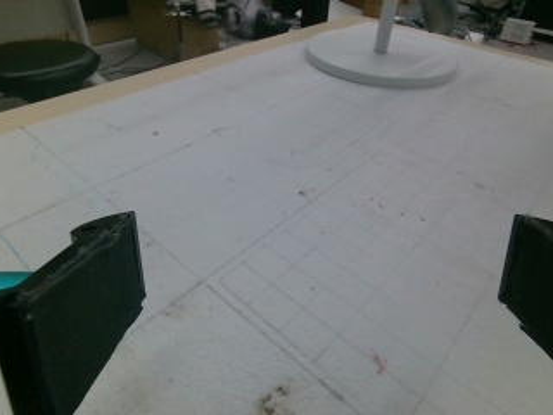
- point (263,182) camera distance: 296 mm.
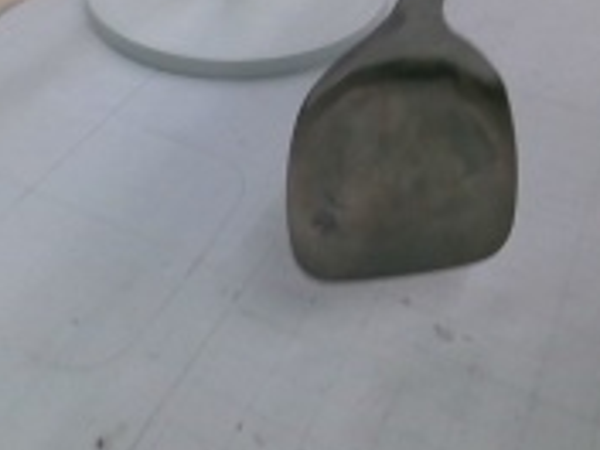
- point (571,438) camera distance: 296 mm.
